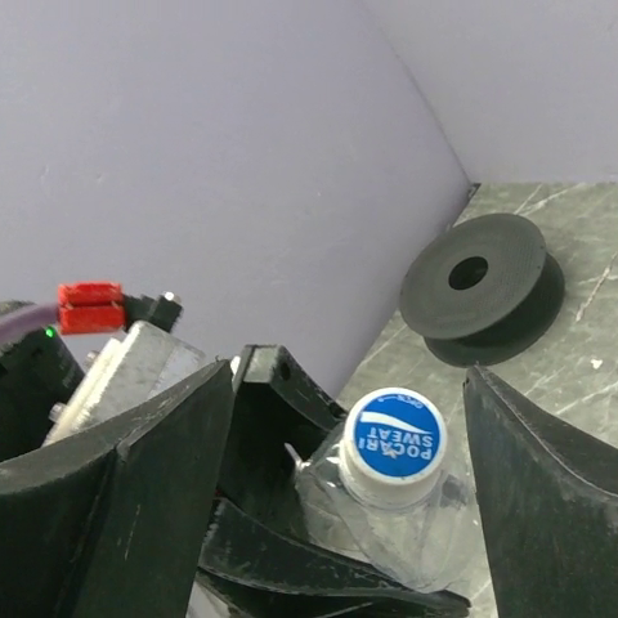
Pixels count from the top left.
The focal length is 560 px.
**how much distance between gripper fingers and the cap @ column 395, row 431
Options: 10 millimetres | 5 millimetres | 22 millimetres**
22 millimetres

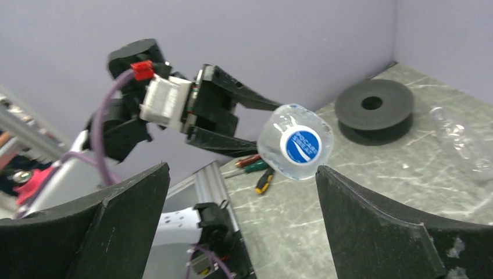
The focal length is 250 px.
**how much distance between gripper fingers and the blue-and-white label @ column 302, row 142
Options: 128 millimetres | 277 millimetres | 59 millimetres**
59 millimetres

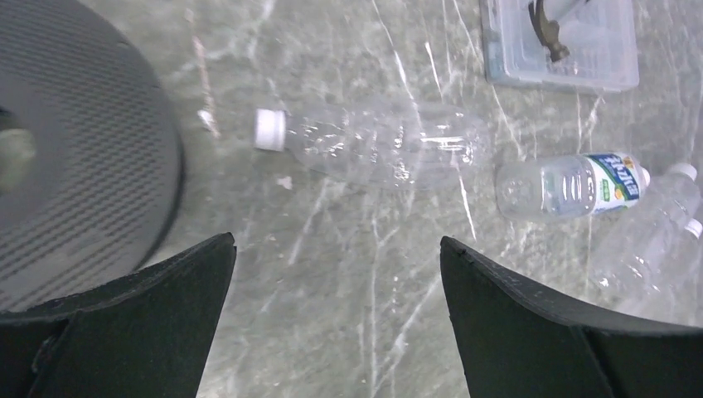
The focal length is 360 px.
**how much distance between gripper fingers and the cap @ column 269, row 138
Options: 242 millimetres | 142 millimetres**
142 millimetres

